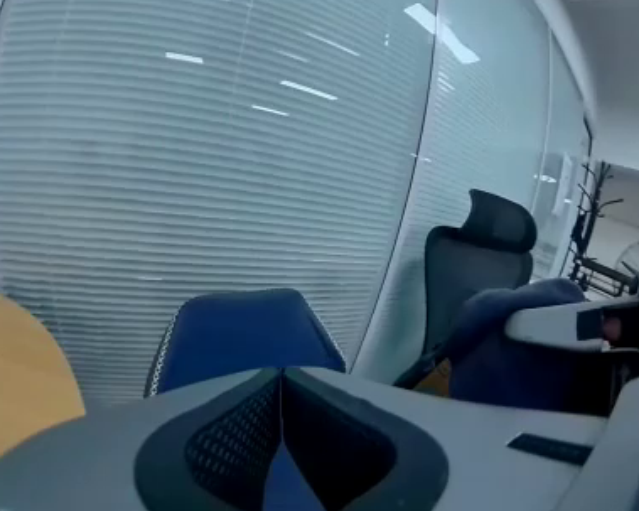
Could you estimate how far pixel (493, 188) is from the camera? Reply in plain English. From the lens, pixel (493, 188) is about 37.8 in away.
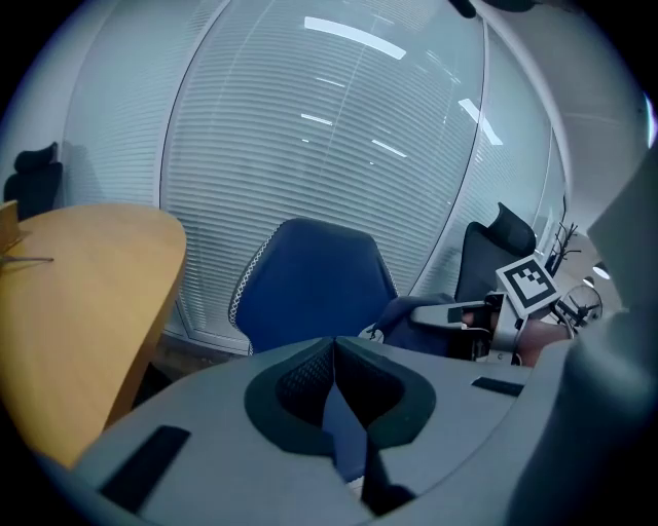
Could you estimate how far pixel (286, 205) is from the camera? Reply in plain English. From the lens, pixel (286, 205) is about 17.4 in away.
